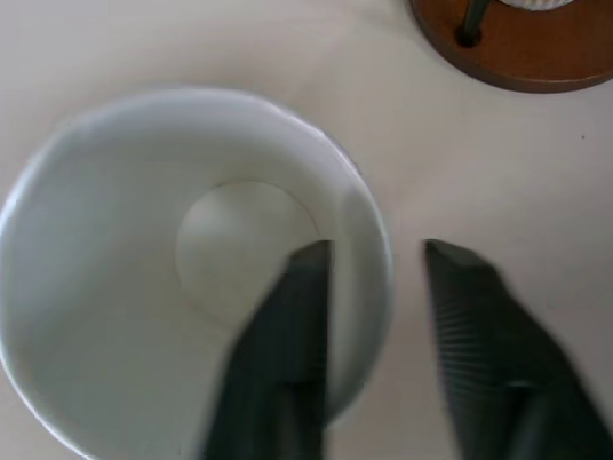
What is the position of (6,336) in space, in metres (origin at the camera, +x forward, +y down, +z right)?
(0.085, 0.020, -0.055)

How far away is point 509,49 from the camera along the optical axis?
0.552 feet

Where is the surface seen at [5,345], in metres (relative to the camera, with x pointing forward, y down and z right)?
(0.085, 0.021, -0.055)

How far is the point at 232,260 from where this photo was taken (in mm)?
161

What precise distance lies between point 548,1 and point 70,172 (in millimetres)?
176

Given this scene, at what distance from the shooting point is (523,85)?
16.7 centimetres

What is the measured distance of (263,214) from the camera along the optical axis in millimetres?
159

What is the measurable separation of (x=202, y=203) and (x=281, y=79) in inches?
2.46

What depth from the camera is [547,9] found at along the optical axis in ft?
0.555

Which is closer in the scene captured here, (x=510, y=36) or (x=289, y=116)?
(x=289, y=116)

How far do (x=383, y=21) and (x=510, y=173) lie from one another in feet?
0.260

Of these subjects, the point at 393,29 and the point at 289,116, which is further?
the point at 393,29

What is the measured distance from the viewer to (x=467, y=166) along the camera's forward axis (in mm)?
169

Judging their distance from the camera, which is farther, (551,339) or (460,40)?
(460,40)

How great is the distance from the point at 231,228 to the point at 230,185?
1.5 centimetres

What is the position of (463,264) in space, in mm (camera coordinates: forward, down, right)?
(82, 6, 29)

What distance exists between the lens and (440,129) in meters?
0.172

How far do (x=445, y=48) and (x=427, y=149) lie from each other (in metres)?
0.040

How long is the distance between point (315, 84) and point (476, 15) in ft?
0.211

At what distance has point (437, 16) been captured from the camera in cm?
17.1

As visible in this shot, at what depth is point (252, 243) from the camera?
0.161 meters
